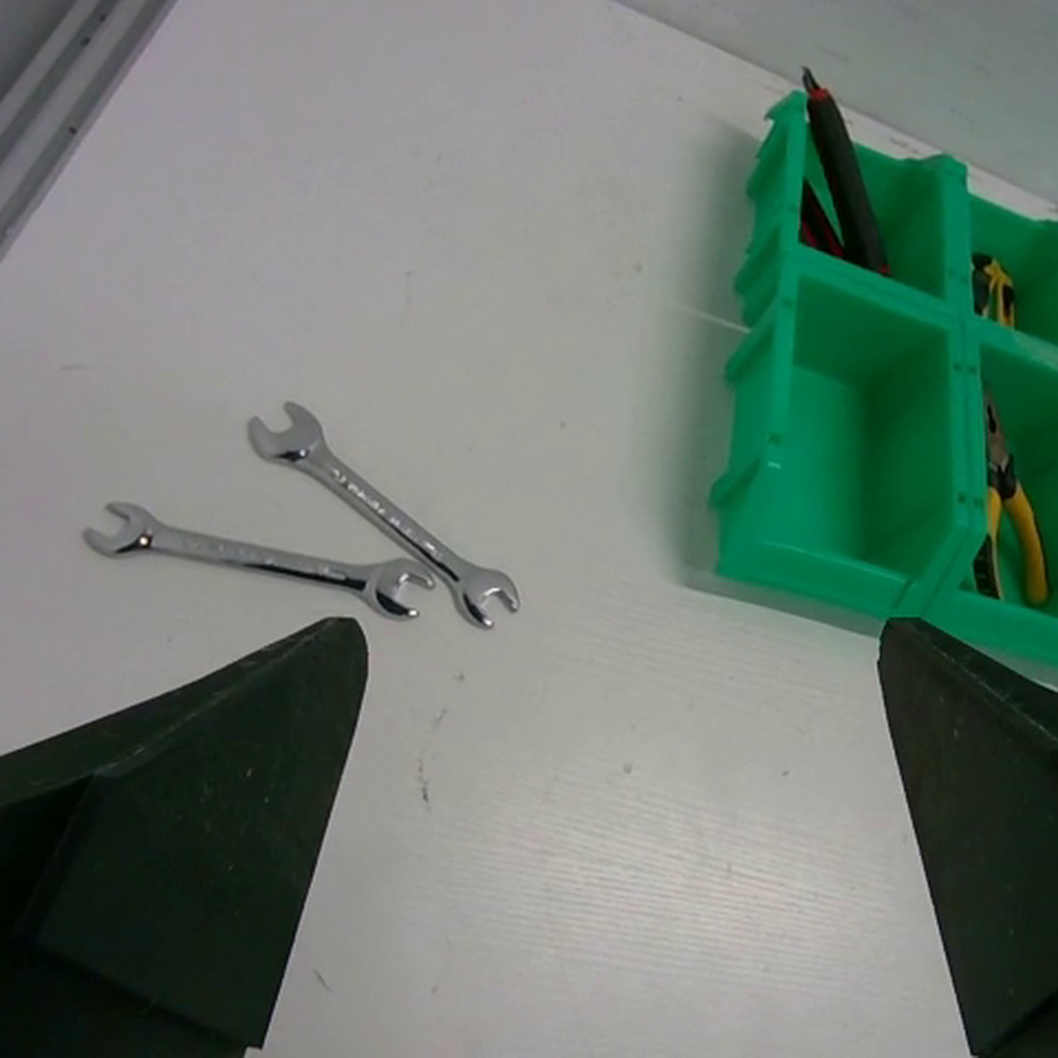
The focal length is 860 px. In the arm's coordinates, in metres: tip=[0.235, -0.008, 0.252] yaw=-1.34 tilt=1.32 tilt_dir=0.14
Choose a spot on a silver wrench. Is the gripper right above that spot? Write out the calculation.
Silver wrench: pixel (380, 585)
Spot straight below the gripper: (444, 807)
Offset right in the image ≈ -0.039 m
Offset up in the image ≈ 0.099 m
Image right, in the arm's axes = (cos(yaw), sin(yaw)) = (cos(-1.34), sin(-1.34)) = (0.229, -0.973)
Image up, in the arm's axes = (-sin(yaw), cos(yaw)) = (0.973, 0.229)
Move = offset right × image right + offset up × image up = -0.039 × (0.229, -0.973) + 0.099 × (0.973, 0.229) = (0.087, 0.061) m
Target = tip + move = (0.235, -0.008) + (0.087, 0.061) = (0.322, 0.053) m
Distance to move = √(0.087² + 0.061²) = 0.106 m
Lined up (within 0.02 m)? 0.106 ≥ 0.02, so no
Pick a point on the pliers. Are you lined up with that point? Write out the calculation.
Pliers: pixel (1003, 486)
Spot straight below the gripper: (444, 807)
Offset right in the image ≈ 0.308 m
Offset up in the image ≈ 0.192 m
Image right, in the arm's axes = (cos(yaw), sin(yaw)) = (cos(-1.34), sin(-1.34)) = (0.229, -0.973)
Image up, in the arm's axes = (-sin(yaw), cos(yaw)) = (0.973, 0.229)
Move = offset right × image right + offset up × image up = 0.308 × (0.229, -0.973) + 0.192 × (0.973, 0.229) = (0.257, -0.256) m
Target = tip + move = (0.235, -0.008) + (0.257, -0.256) = (0.492, -0.264) m
Distance to move = √(0.257² + (-0.256)²) = 0.363 m
Lined up (within 0.02 m)? 0.363 ≥ 0.02, so no
